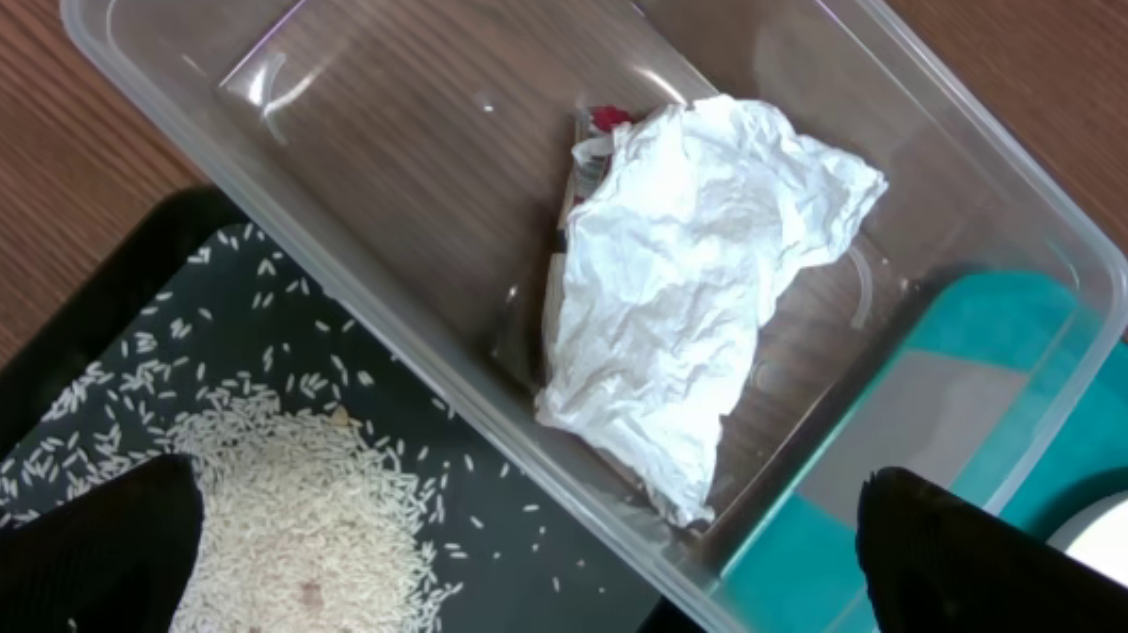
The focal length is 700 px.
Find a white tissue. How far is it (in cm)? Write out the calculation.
Pixel: (728, 205)
Endpoints: (566, 231), (758, 333)
Apparent span = √((758 − 566)² + (333 − 231)²) = 217 px
Physical span ≈ 8.0 cm
Depth = focal length × physical span / apparent span = 700 × 8.0 / 217 = 25.8 cm
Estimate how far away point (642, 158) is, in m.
0.262
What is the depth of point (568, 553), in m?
0.298
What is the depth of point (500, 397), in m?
0.235
